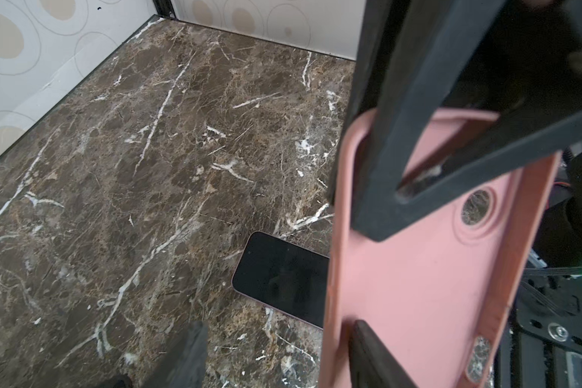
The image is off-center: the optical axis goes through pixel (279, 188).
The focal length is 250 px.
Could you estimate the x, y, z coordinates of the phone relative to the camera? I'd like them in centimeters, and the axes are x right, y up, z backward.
[0.5, -8.8, -29.0]
